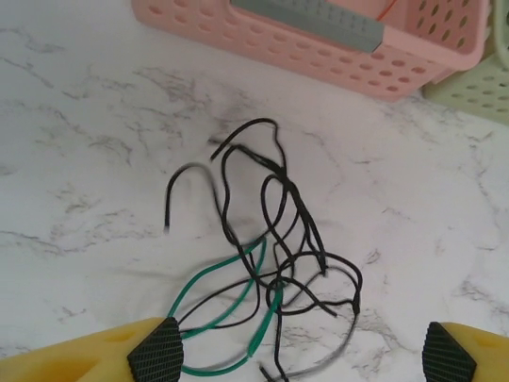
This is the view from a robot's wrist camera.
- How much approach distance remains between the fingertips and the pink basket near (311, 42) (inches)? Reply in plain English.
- About 6.9 in, forward only.
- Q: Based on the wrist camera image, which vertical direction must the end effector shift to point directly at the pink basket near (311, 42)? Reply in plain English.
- In the picture, up.
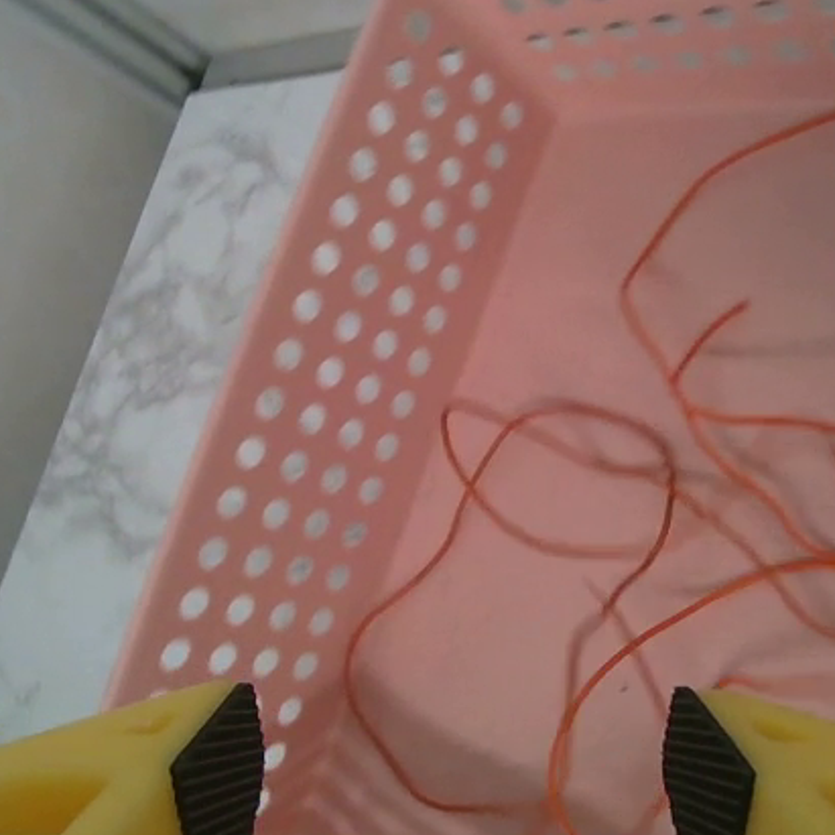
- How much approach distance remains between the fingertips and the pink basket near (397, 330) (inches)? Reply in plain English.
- About 6.7 in, forward only.
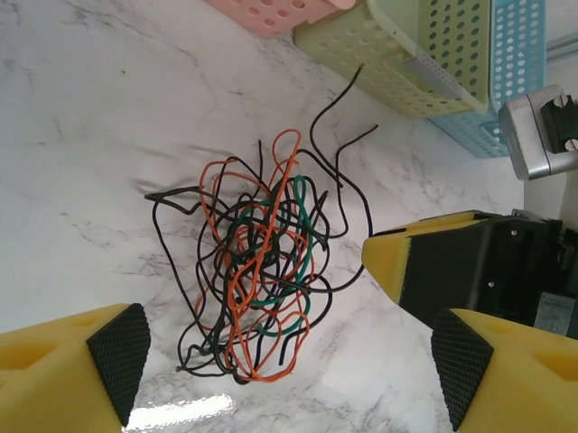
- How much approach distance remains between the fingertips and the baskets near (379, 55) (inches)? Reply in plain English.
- About 9.5 in, forward only.
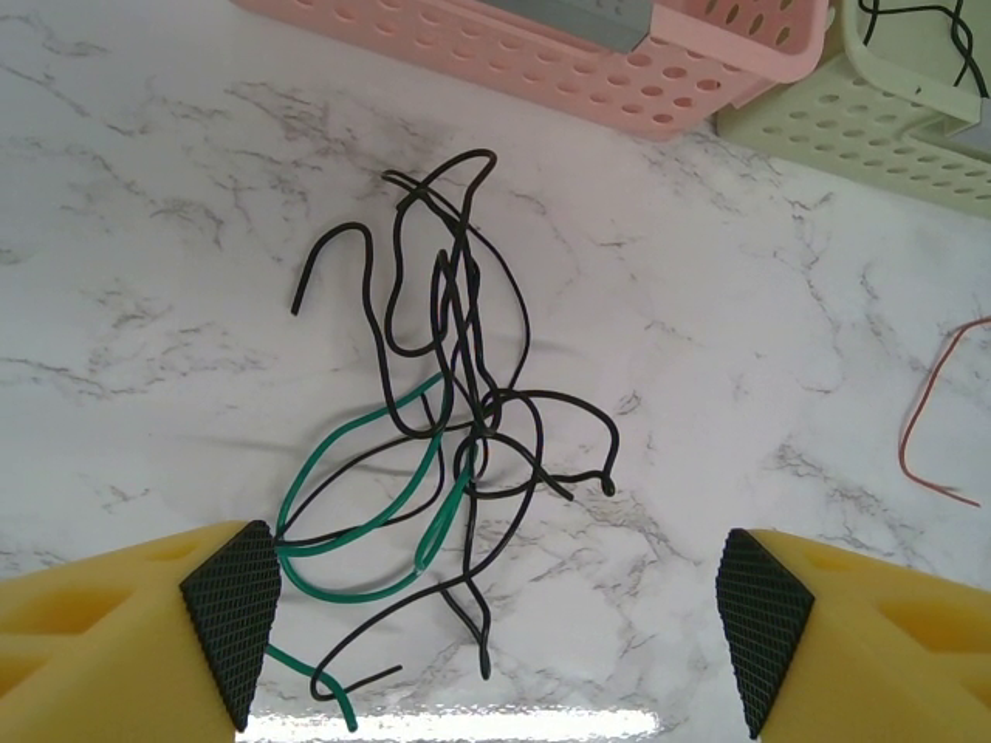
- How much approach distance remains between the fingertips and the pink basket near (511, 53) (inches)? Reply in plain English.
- About 7.2 in, forward only.
